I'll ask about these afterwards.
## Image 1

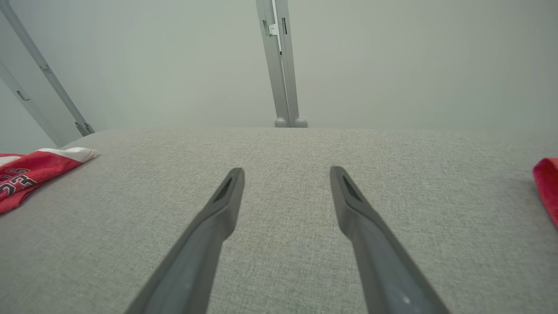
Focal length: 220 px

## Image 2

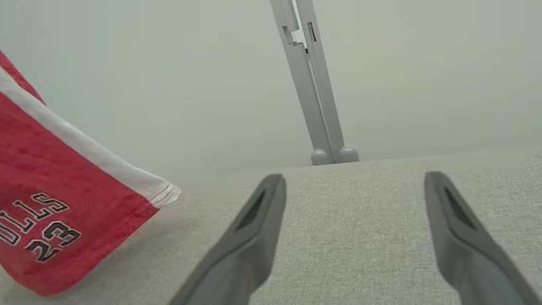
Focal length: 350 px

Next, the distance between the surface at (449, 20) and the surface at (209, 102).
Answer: Roughly 52.4 centimetres.
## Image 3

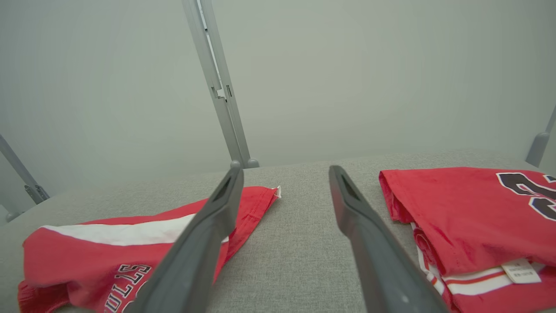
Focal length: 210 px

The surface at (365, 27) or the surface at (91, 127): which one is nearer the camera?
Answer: The surface at (365, 27) is nearer.
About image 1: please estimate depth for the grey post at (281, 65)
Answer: The grey post at (281, 65) sits about 58.7 centimetres away.
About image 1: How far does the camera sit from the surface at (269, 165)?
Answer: The camera is 26.3 centimetres from the surface at (269, 165).
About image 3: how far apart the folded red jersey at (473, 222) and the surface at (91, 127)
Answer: I get 108.9 centimetres.
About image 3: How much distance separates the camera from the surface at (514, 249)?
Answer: 17.4 centimetres.
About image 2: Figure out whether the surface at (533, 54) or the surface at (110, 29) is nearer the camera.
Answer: The surface at (533, 54) is closer.
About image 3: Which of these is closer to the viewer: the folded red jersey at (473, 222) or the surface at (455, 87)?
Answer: The folded red jersey at (473, 222) is closer to the camera.
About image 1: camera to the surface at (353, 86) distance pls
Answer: Around 55.9 centimetres.
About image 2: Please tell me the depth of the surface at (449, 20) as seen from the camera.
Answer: The camera is 54.9 centimetres from the surface at (449, 20).
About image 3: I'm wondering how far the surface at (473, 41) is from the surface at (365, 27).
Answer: Approximately 29.0 centimetres.
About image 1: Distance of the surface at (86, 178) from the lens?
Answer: The depth is 30.5 centimetres.
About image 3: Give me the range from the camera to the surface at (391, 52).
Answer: I'd say 58.1 centimetres.
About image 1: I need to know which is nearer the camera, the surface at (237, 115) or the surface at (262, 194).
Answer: I'd say the surface at (262, 194).
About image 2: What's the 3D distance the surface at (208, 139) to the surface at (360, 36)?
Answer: Looks like 43.4 centimetres.
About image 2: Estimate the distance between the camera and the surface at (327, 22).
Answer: About 63.4 centimetres.
